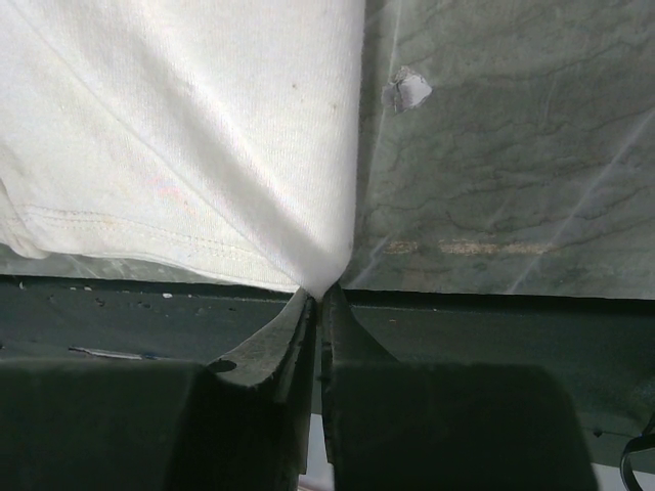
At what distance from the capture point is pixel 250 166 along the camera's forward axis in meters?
0.113

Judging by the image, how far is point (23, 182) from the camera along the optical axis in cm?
14.7

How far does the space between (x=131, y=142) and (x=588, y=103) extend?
0.118 meters

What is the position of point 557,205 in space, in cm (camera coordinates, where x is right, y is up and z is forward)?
(5.5, 0.9, 9.9)

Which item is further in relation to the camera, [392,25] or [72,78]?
[72,78]

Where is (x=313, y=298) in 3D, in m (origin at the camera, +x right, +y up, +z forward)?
(-0.007, -0.018, 0.130)

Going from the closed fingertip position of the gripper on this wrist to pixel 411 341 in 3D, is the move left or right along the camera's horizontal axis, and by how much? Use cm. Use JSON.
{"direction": "right", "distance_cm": 3.6}

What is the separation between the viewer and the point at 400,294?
143 millimetres

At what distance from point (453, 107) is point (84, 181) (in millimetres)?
125

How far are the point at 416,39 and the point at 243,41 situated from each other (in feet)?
0.123

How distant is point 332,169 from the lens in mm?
104

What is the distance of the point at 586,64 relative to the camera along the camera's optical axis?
74 millimetres

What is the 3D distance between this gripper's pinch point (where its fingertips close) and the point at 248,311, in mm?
45

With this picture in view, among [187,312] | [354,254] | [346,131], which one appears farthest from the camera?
[187,312]

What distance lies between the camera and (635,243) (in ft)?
0.332

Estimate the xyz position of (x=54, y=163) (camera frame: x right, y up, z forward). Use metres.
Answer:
(-0.096, 0.027, 0.136)

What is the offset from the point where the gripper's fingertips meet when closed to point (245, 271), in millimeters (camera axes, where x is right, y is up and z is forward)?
(-29, 8, 3)

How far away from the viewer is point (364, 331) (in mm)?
98

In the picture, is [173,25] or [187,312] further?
[187,312]

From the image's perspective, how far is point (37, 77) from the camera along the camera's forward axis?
0.110 meters

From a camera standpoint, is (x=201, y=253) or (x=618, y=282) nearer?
(x=618, y=282)

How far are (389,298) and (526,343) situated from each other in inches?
2.02

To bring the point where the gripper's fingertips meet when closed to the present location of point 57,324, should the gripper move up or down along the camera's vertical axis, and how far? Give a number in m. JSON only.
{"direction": "down", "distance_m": 0.033}

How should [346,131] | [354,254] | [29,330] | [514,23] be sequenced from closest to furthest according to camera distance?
1. [514,23]
2. [346,131]
3. [354,254]
4. [29,330]

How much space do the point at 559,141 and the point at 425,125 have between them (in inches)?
1.14

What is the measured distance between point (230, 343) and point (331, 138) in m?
0.141

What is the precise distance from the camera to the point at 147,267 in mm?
174
